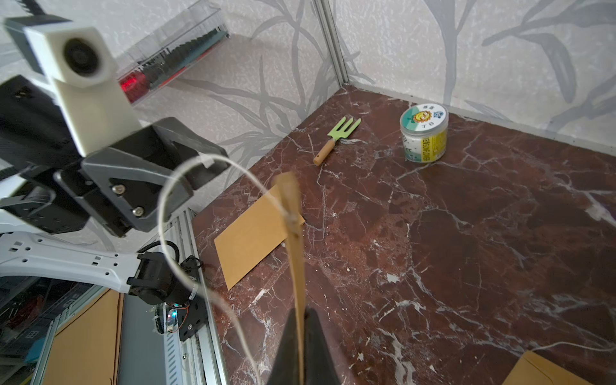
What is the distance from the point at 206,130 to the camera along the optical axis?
0.688 metres

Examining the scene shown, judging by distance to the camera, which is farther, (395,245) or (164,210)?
(395,245)

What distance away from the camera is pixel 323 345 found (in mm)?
72

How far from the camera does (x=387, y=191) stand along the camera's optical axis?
18.61 inches

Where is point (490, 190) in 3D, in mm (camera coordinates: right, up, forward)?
(337, 5, 385)

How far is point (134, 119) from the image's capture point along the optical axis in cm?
19.8

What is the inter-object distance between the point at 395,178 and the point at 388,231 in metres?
0.123

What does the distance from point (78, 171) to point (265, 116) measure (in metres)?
0.643

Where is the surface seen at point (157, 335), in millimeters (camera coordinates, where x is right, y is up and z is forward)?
(-342, -315, 516)

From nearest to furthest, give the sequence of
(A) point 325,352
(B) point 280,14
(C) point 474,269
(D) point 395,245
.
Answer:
(A) point 325,352 < (C) point 474,269 < (D) point 395,245 < (B) point 280,14

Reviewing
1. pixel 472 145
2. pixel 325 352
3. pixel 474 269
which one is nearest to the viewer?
pixel 325 352

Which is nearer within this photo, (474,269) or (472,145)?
(474,269)

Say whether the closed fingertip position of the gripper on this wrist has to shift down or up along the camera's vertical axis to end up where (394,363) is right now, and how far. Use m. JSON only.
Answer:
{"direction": "down", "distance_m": 0.177}

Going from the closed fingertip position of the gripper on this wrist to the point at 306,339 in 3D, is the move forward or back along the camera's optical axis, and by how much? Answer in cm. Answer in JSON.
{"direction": "back", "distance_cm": 2.1}

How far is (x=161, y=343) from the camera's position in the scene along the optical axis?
497 millimetres

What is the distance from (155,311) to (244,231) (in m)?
0.288

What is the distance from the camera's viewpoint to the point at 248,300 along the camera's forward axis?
0.470 meters

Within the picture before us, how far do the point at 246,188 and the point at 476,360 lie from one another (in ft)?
2.033

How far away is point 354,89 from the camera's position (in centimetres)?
74.7

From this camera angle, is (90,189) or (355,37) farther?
(355,37)

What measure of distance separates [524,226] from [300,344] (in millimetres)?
436

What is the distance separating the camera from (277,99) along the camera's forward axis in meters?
0.754

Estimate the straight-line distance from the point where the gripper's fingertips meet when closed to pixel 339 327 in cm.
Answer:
32.3

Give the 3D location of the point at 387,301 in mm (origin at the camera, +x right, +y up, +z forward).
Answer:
(143, -166, 357)

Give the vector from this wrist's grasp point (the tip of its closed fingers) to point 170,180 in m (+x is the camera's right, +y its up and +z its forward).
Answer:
(-0.089, 0.059, 0.052)

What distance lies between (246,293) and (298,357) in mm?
458

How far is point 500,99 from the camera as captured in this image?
0.451m
